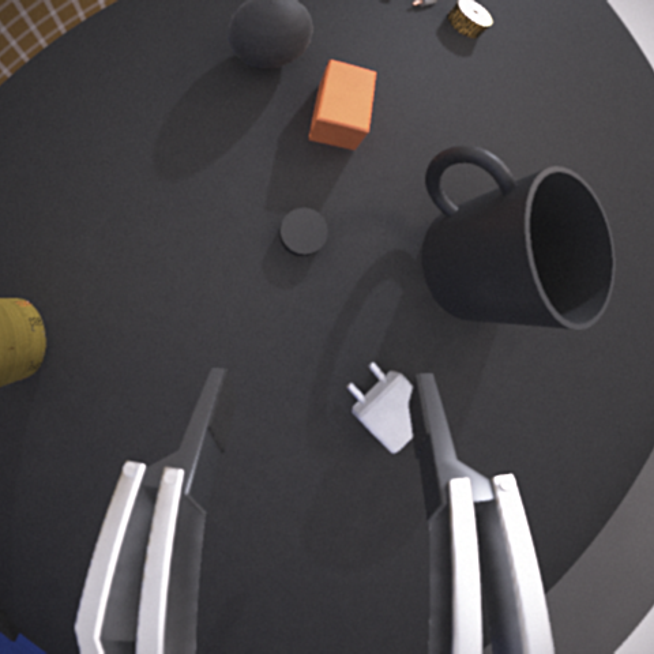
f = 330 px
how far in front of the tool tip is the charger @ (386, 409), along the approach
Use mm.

approx. 43mm

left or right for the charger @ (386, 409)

right

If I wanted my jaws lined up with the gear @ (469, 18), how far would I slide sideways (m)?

right by 0.126m

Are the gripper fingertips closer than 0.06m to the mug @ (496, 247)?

no

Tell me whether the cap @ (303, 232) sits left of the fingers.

yes

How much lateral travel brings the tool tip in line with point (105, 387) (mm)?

left by 143mm

